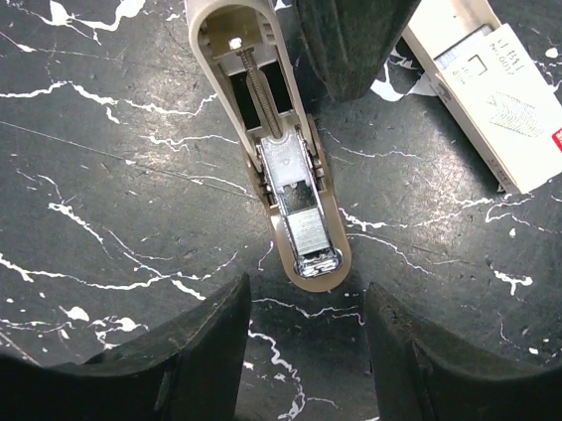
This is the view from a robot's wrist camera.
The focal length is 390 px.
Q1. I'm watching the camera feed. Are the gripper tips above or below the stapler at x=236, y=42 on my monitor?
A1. Below.

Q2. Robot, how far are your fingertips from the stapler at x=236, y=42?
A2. ~88 mm.

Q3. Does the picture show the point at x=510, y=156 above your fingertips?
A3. Yes.

